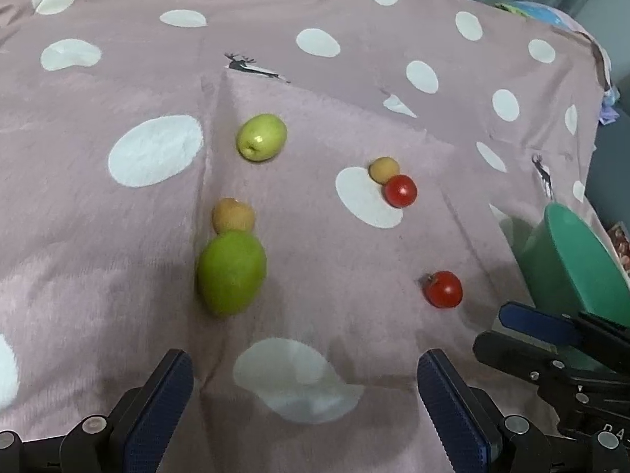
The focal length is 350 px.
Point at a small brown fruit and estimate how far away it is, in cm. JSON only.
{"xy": [229, 216], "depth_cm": 20.5}
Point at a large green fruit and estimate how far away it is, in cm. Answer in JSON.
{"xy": [232, 262], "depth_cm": 17.4}
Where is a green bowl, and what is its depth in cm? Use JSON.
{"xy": [567, 284], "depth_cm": 22.8}
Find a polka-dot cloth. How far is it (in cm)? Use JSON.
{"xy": [36, 197], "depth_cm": 16.9}
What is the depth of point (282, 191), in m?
0.264
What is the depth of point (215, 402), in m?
0.131
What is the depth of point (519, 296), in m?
0.263
